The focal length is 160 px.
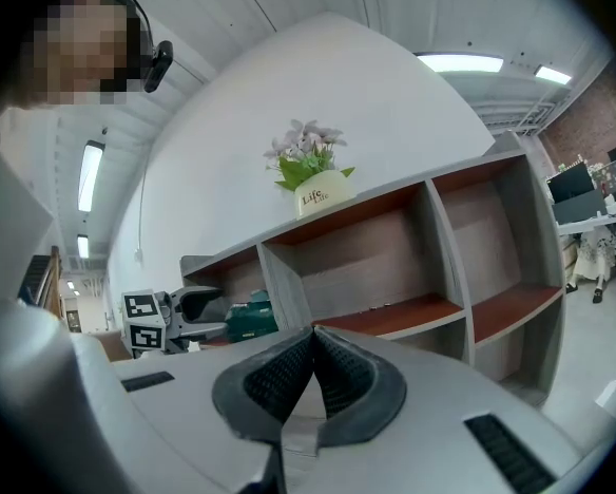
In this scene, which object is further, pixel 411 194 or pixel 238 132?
pixel 238 132

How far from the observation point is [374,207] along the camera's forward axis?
275mm

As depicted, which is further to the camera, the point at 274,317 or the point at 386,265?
the point at 386,265

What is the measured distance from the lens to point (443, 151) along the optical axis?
28.5cm

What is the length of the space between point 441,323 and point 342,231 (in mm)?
272

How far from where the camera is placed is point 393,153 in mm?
334

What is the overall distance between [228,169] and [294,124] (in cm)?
41.4

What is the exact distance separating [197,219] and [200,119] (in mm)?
685

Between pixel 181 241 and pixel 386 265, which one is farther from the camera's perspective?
pixel 181 241

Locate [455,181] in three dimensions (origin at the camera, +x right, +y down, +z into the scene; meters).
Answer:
(0.269, -0.124, 0.215)

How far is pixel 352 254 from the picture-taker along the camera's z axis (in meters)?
0.360

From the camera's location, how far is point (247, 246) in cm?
31.1

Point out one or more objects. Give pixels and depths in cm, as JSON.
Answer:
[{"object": "pack", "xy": [254, 320], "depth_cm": 29.7}]

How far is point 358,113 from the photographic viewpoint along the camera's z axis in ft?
1.221

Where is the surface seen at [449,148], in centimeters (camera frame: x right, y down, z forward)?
(35.3, -25.4, 27.8)

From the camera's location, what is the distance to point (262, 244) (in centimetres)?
30.0

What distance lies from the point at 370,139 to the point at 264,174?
32.8 cm

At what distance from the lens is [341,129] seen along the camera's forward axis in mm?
389
